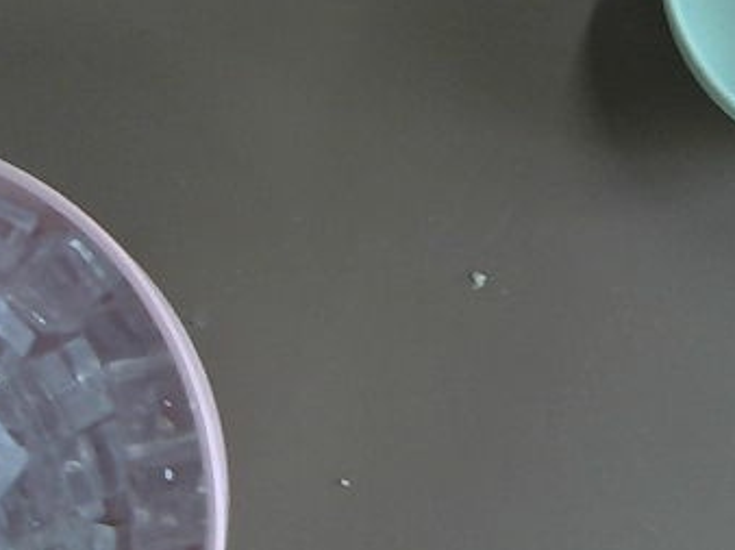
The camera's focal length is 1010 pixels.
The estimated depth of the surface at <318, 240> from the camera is 359 millimetres.
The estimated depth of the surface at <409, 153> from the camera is 357 millimetres.
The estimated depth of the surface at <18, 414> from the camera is 312 millimetres.
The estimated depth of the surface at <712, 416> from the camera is 342 millimetres.
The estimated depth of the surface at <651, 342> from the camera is 346 millimetres.
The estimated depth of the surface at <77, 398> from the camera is 305 millimetres.
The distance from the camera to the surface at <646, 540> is 343 millimetres.
